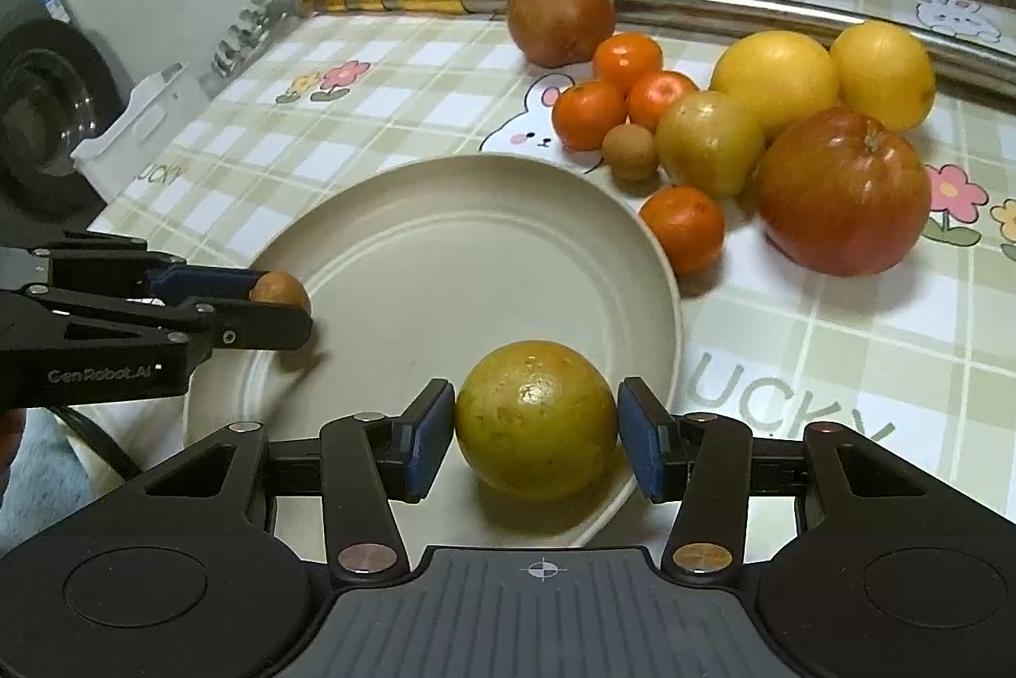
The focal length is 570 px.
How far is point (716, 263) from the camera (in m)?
0.223
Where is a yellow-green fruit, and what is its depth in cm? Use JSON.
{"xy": [536, 419], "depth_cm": 12.7}
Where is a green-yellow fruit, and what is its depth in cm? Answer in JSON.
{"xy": [709, 142], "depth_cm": 22.0}
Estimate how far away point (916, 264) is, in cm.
19.7
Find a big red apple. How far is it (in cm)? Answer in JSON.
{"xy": [843, 192], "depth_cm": 17.3}
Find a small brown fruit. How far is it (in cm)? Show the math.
Pixel: (629, 152)
Endpoints: (624, 124), (635, 182)
Apparent span = sqrt((635 - 624)^2 + (182 - 124)^2) = 59 px
Real span ≈ 2.7 cm
Distance from the camera = focal length * real span / apparent span = 570 * 2.7 / 59 = 26.1 cm
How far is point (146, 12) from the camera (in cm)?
111.7
